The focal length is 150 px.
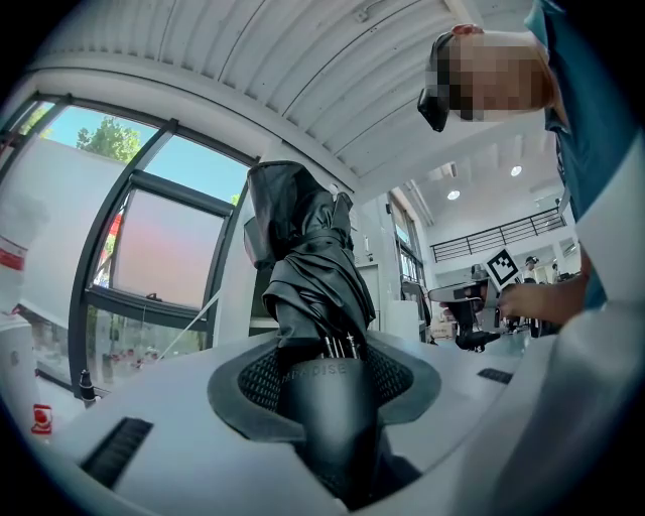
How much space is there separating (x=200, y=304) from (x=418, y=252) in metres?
7.61

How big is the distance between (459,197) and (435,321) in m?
6.11

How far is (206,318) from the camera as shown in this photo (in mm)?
875

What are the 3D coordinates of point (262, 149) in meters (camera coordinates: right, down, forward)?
(-0.655, -1.164, 1.368)

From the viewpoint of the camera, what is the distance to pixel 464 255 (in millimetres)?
5391

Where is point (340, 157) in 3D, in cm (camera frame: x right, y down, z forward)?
(22.9, -138.7, 187.7)

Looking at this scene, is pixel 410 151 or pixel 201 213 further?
pixel 410 151

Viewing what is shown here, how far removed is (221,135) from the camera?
1.14 metres

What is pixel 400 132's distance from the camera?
4.655 feet

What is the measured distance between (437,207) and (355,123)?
8.02 metres

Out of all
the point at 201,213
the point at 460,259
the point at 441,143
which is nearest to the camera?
the point at 201,213

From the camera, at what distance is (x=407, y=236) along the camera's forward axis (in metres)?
5.47

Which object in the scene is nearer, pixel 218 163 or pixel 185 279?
pixel 185 279

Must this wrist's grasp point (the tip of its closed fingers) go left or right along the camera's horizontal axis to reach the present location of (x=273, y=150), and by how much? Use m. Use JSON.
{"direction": "left", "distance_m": 0.495}

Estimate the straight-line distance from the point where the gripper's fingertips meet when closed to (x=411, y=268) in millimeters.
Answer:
5606

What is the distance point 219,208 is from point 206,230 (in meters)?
0.22

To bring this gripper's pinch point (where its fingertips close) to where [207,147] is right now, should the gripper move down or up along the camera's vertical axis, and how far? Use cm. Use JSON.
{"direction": "up", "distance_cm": 121.8}

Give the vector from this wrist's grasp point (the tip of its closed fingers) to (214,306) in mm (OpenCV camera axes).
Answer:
(-797, 302, 822)

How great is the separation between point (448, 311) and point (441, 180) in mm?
7762

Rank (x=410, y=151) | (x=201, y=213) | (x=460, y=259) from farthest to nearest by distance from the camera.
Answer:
(x=460, y=259)
(x=410, y=151)
(x=201, y=213)

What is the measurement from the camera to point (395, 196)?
571.9 centimetres

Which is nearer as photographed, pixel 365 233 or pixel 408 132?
pixel 365 233

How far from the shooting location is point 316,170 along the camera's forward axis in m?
1.70

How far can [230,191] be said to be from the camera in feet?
4.27

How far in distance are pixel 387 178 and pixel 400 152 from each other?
415mm

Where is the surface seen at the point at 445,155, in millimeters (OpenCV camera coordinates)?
(1450, -1214, 1309)

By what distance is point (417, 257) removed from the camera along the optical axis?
5.73 m
